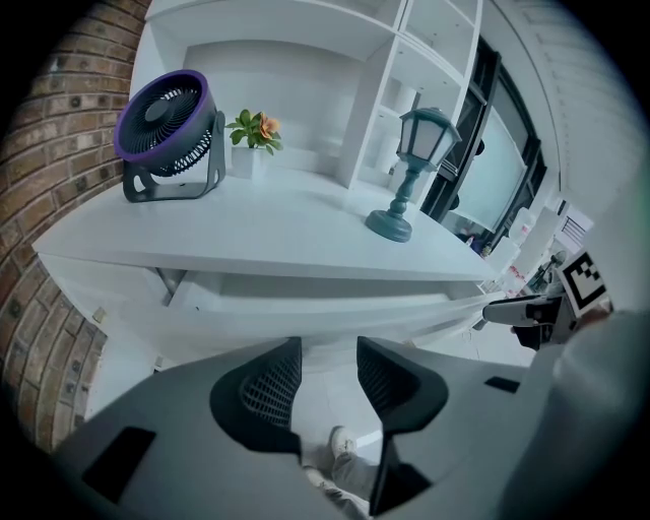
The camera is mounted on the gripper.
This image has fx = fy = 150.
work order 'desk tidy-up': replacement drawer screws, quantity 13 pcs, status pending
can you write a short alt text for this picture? robot gripper facing a white desk with an open drawer
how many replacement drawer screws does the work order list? 13 pcs
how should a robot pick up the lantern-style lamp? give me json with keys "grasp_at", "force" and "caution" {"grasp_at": "the narrow post below the lantern head", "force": "gentle but firm", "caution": "keep it upright and avoid squeezing the panes"}
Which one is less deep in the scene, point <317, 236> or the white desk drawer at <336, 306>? point <317, 236>
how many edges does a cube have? 12 edges
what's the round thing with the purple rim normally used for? blowing air to cool people or a room
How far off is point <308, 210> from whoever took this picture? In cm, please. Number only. 21.4
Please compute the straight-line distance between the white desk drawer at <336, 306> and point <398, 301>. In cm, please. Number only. 13.5
